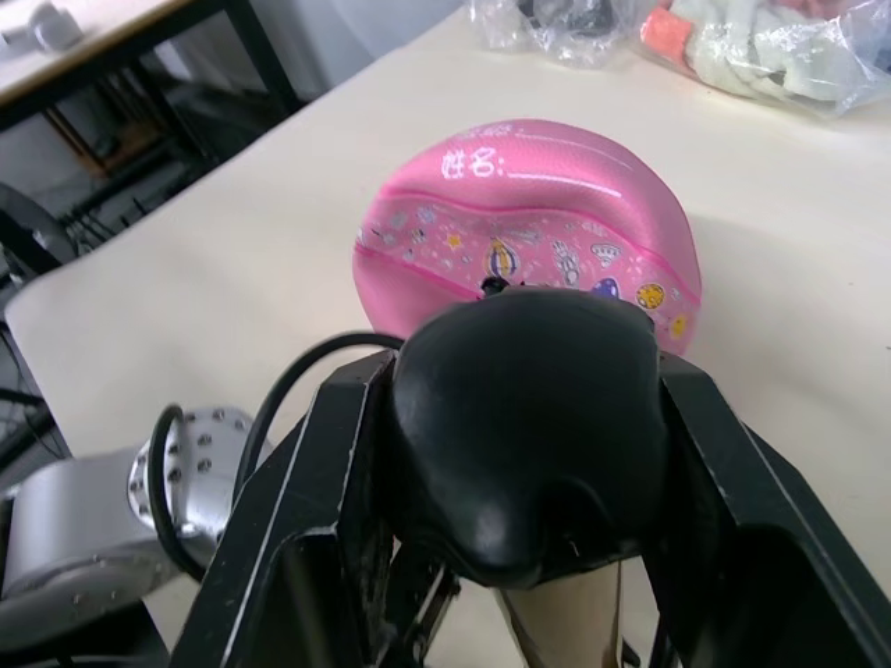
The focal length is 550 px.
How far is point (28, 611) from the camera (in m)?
0.214
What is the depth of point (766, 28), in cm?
43.2
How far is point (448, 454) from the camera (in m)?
0.063
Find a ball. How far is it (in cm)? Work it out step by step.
Pixel: (531, 223)
Edges: (362, 220), (692, 242)
Apparent size = sqrt((692 - 362)**2 + (242 - 220)**2) = 331 px
True size ~ 16.4 cm
Depth = focal length * true size / apparent size = 550 * 16.4 / 331 = 27.3 cm
